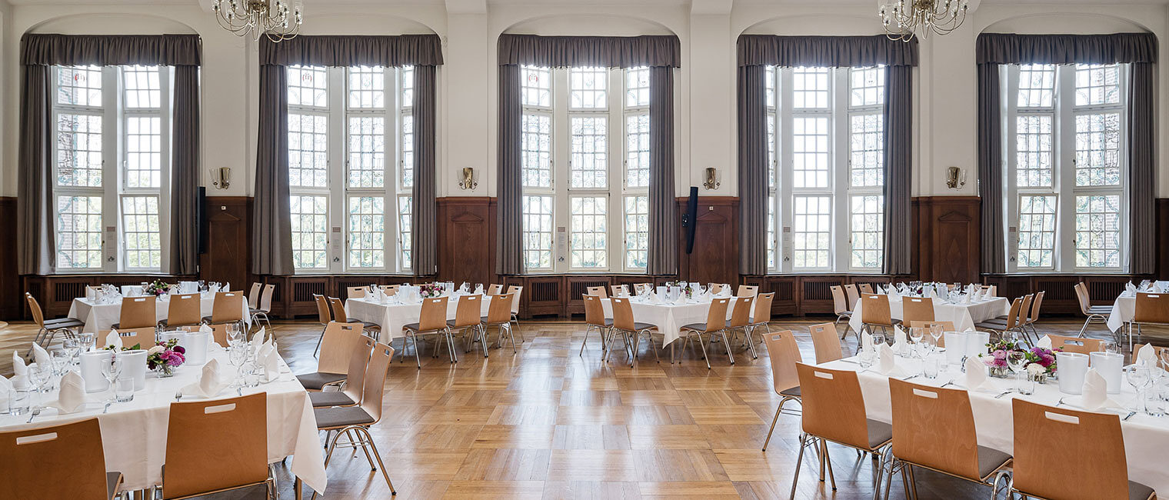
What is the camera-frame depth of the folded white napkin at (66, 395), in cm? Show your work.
Edge pixels: (80, 375), (60, 414)
True size parallel to the image plane ≈ 18.6 cm
Apparent size = √((80 - 60)² + (414 - 375)²) = 44 px
Focal length ≈ 630 px
Depth = focal length · true size / apparent size = 630 · 18.6 / 44 = 266.3 cm
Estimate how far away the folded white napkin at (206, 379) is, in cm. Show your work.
Edge pixels: (181, 395), (217, 359)
True size parallel to the image plane ≈ 24.7 cm
Apparent size = √((217 - 181)² + (395 - 359)²) = 51 px
Depth = focal length · true size / apparent size = 630 · 24.7 / 51 = 305.1 cm
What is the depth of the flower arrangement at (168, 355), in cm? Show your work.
Edge pixels: (146, 357), (185, 357)
True size parallel to the image plane ≈ 20.8 cm
Apparent size = 185 - 146 = 39 px
Depth = focal length · true size / apparent size = 630 · 20.8 / 39 = 336.0 cm
